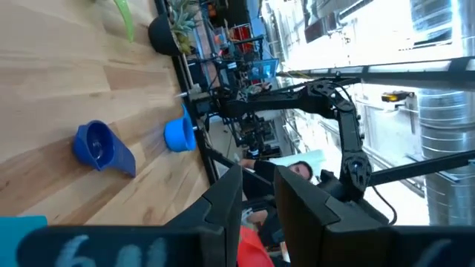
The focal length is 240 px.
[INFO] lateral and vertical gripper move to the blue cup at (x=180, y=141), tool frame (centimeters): 13.6 left, then 13.2 down
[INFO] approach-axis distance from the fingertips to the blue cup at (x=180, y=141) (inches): 15.1
